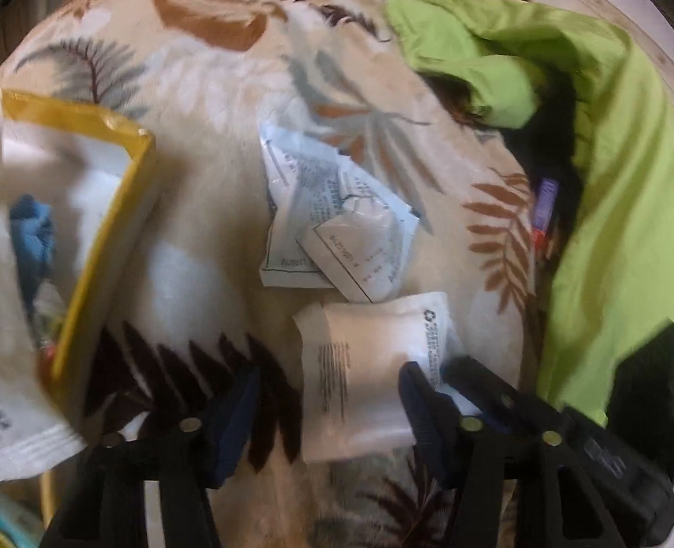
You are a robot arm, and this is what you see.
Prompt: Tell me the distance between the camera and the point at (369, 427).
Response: 12.2 centimeters

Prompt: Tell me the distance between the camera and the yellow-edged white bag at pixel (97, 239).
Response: 6.6 centimeters

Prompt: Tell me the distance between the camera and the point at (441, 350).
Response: 13.9 centimeters

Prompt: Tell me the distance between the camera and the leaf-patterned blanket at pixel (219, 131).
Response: 13.2 centimeters

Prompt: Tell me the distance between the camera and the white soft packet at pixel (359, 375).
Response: 12.7 centimeters

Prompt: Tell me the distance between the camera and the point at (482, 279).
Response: 20.7 centimeters

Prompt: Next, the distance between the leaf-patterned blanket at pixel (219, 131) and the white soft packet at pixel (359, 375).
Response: 14.3 centimeters

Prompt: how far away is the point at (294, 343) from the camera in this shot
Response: 12.7 centimeters

